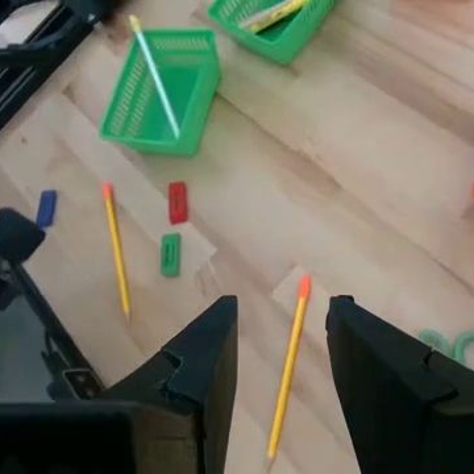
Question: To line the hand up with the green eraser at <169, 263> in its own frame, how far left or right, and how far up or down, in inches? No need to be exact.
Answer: Left: 4 in and down: 5 in.

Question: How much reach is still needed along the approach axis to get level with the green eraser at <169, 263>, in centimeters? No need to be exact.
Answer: 35 cm.

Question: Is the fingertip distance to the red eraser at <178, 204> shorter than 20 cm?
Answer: Nope.

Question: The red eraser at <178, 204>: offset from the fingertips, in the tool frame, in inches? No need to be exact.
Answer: Left: 4 in, down: 3 in and forward: 15 in.

